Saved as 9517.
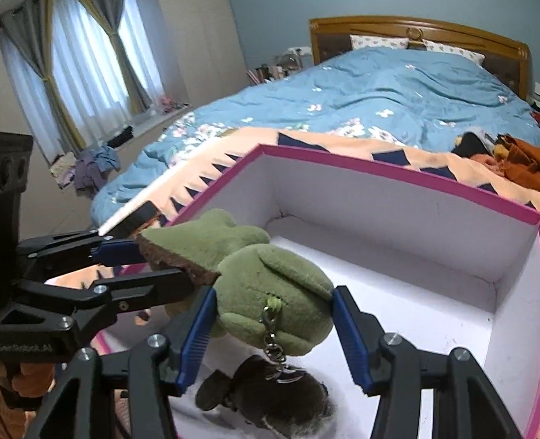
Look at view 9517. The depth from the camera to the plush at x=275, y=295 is 0.103 m.
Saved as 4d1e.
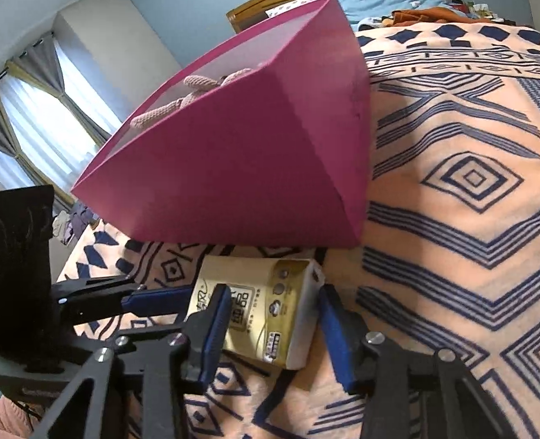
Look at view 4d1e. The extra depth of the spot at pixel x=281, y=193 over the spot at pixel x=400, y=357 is 0.053 m.
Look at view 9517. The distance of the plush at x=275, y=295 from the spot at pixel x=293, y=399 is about 0.083 m.
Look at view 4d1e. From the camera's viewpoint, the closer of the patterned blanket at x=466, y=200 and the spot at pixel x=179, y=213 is the patterned blanket at x=466, y=200.
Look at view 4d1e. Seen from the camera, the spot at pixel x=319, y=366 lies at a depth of 0.106 m.
